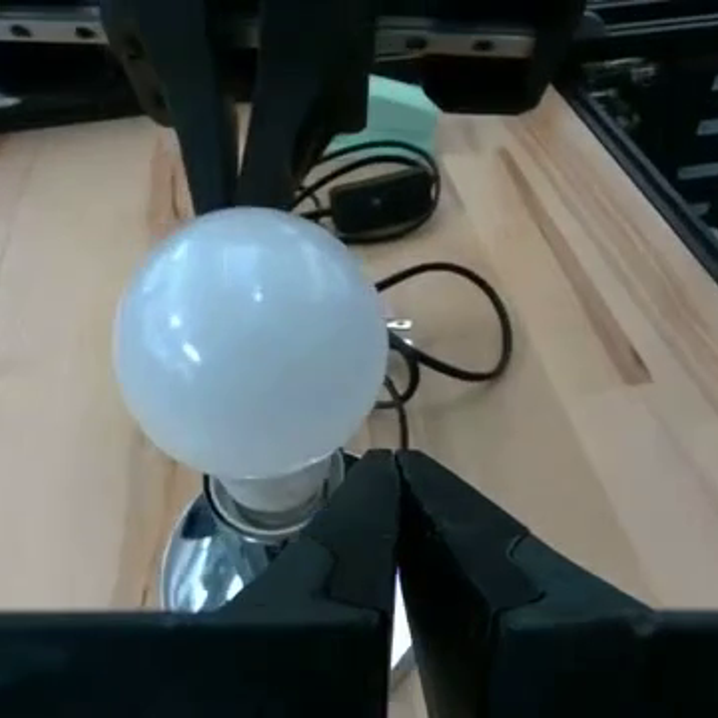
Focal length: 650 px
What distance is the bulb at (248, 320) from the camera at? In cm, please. 11.4 cm
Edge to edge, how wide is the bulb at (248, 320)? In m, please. 0.052 m
